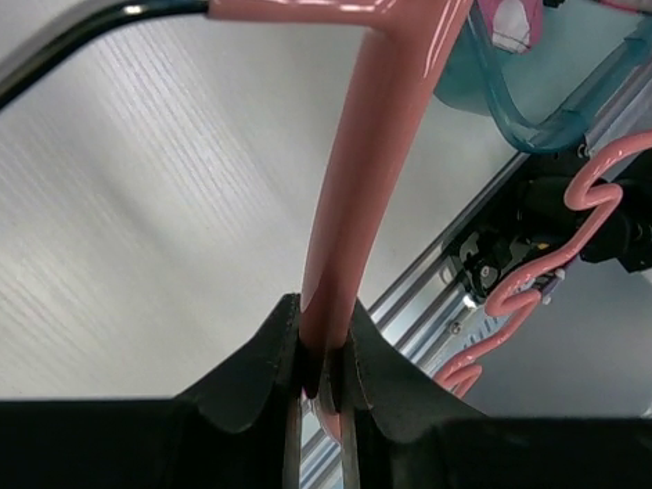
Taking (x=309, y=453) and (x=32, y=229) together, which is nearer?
(x=32, y=229)

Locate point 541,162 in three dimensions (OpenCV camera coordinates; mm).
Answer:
(193, -73, 485)

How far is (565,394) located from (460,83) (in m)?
0.42

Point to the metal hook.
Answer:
(151, 0)

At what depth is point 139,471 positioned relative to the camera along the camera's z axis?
0.106 ft

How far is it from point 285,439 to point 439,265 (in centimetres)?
36.9

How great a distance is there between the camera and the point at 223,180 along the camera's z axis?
1.021 feet

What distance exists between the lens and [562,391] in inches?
24.12

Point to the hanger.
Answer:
(373,114)

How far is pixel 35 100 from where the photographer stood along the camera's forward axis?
0.802 ft

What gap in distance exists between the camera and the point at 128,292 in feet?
0.95

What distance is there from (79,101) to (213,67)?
74 millimetres

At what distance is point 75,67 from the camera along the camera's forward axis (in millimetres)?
252

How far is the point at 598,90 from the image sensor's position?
397mm

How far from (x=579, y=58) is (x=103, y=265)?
0.45 m

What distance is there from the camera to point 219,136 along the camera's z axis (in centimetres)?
30.4

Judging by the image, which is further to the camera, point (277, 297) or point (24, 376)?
point (277, 297)

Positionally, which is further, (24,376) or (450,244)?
(450,244)

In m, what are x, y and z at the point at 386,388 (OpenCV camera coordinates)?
(0.010, 0.023, 0.088)
